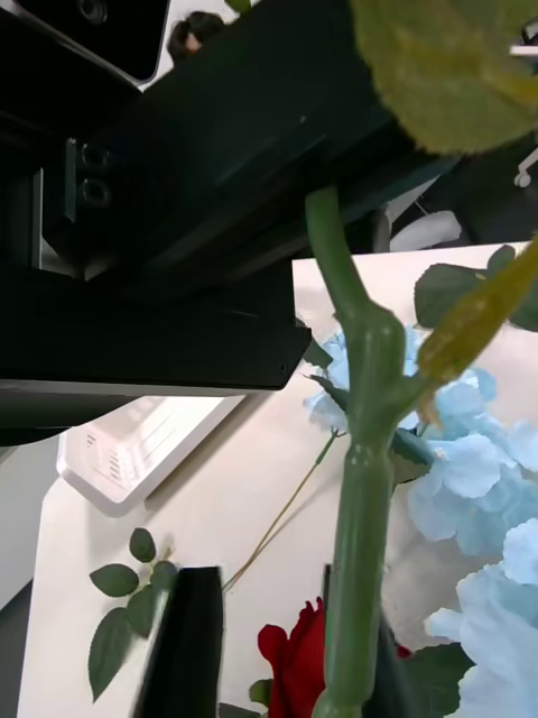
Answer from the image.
- camera depth of pixel [269, 453]: 50 cm
- depth offset pixel [417, 445] relative to pixel [145, 281]: 17 cm
- pixel [83, 453] camera range: 63 cm
- distance pixel [322, 624] to pixel [269, 453]: 26 cm
